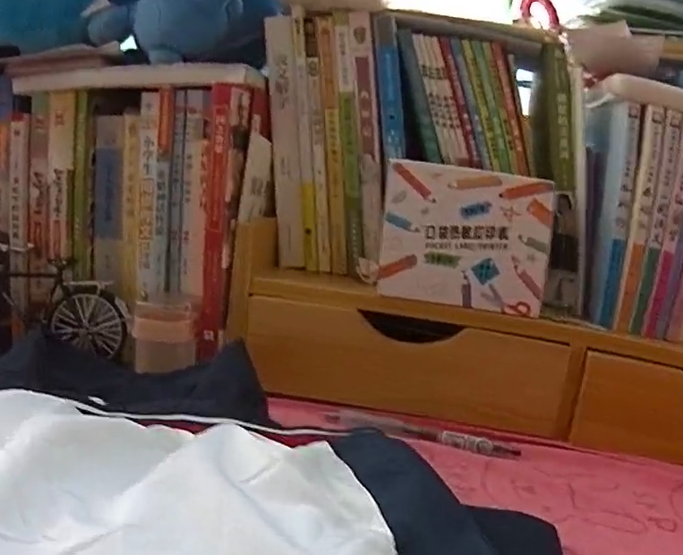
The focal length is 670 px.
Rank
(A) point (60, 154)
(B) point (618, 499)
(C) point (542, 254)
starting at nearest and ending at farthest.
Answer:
(B) point (618, 499) < (C) point (542, 254) < (A) point (60, 154)

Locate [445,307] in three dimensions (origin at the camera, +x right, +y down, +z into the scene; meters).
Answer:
(0.071, 0.019, 0.456)

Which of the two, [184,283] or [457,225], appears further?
[184,283]

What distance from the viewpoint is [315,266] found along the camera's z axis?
0.532 m

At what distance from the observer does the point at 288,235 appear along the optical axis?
0.535 meters

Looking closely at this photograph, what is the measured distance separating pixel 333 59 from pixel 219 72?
0.091 metres

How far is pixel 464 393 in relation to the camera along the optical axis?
1.499 feet

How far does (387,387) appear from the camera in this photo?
1.520ft

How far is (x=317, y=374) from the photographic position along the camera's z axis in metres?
0.469

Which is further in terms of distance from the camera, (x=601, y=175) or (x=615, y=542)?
(x=601, y=175)

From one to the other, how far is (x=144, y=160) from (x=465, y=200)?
24.5 centimetres

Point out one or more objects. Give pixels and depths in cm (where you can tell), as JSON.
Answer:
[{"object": "pink counter", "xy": [642, 538], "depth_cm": 33.7}, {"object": "jacket", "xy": [24, 502]}]

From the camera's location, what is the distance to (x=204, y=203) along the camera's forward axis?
472mm

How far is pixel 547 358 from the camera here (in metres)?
0.448

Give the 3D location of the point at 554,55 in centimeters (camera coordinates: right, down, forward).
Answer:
(16.7, -17.8, 48.7)

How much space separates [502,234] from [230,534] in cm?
29.1

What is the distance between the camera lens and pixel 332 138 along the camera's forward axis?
517 mm

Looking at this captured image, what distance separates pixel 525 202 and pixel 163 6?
12.05 inches
